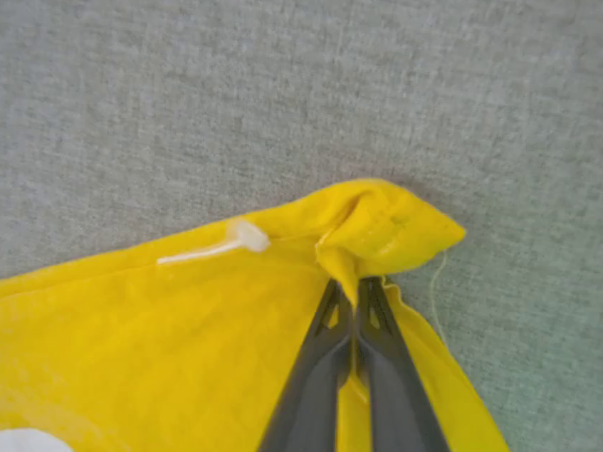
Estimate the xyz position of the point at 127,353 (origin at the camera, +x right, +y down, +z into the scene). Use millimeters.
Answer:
(-55, 41, 119)

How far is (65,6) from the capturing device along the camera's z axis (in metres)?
0.11

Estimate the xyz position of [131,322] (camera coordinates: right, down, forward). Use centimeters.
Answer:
(-5.3, 3.1, 11.8)

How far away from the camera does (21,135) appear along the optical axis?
121 mm

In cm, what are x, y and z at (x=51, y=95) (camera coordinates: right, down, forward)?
(-7.4, -3.9, 11.5)

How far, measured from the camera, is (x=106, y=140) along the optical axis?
11.5 centimetres

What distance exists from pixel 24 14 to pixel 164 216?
0.226 ft

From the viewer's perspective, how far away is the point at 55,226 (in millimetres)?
127

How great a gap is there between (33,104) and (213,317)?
0.09 meters

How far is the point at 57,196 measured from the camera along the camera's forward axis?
0.406ft

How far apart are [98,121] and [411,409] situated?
0.12 meters

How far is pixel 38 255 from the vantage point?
0.433 ft

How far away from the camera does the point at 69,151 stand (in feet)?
0.39

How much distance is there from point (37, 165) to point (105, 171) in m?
0.02

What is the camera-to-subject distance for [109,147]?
4.54 inches

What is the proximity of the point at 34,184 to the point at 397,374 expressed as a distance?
0.416 feet

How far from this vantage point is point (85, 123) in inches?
4.54

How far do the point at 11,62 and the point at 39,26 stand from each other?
0.01 meters
